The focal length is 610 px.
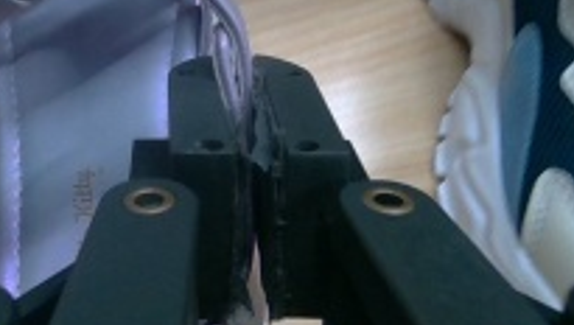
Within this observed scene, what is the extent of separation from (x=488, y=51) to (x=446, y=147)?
4.1cm

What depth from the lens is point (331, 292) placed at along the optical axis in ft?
0.287

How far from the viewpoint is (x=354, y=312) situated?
80mm

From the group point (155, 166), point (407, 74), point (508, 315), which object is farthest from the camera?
point (407, 74)

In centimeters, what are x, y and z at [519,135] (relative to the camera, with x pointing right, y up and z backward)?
(7.2, 0.9, -20.4)

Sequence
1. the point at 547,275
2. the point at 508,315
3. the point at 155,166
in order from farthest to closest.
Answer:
the point at 547,275 > the point at 155,166 > the point at 508,315

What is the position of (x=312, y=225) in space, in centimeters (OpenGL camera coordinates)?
(0.3, -0.9, -8.7)

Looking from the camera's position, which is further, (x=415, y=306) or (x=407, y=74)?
(x=407, y=74)

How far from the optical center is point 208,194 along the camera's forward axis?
0.085 meters

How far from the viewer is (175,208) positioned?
0.244 feet

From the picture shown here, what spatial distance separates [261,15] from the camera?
24.2cm

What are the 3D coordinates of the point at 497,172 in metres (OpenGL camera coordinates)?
(0.066, -0.003, -0.207)

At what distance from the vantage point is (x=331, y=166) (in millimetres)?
87

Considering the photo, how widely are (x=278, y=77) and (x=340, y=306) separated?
1.81 inches

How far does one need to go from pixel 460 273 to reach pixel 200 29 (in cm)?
8.5

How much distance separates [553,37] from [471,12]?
58 millimetres

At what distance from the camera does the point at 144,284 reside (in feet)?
0.203

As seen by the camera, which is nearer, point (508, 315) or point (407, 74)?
point (508, 315)

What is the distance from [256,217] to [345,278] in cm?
2.1

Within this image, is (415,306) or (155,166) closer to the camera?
(415,306)

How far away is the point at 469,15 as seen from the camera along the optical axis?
25.9cm

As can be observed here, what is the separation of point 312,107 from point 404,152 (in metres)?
0.139

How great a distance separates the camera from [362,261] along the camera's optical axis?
0.073 metres
